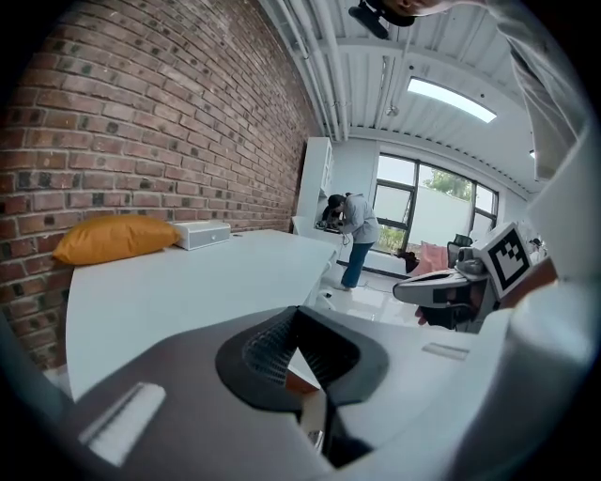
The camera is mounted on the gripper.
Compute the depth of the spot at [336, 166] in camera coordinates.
Approximately 267.2 cm.

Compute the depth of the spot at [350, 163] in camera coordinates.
Approximately 258.9 cm.

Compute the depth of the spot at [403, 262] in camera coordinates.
Approximately 245.8 cm.

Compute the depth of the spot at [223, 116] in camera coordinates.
Approximately 54.9 cm.

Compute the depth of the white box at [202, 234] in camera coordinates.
Approximately 48.2 cm.

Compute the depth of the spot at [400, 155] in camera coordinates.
Approximately 245.1 cm.

